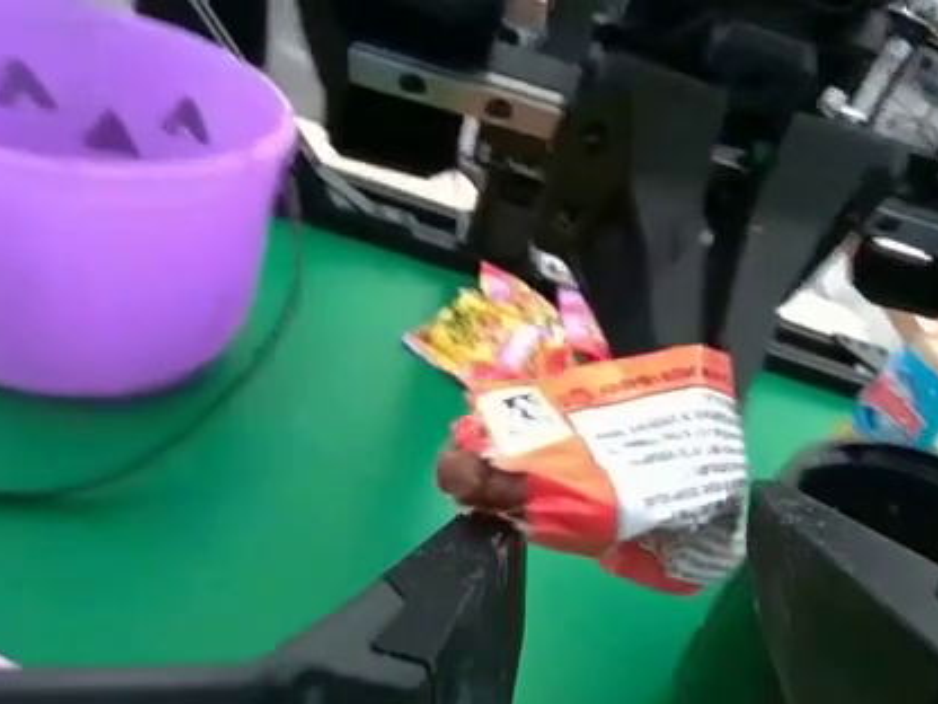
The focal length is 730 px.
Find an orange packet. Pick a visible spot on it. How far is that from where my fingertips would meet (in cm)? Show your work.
Where the fingertips would meet: pixel (630, 527), depth ≈ 10.9 cm
Orange packet: pixel (616, 429), depth ≈ 10.5 cm
Forward = object depth − fingertip depth = 10.5 − 10.9 = -0.4 cm
Right of the fingertips ≈ -0.2 cm
Down from the fingertips ≈ -1.5 cm
Distance = √(forward² + right² + down²) = √((-0.4)² + (-0.2)² + (-1.5)²) = 1.6 cm
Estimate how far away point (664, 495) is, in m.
0.10
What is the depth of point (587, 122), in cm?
15.4
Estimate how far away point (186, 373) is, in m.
0.36
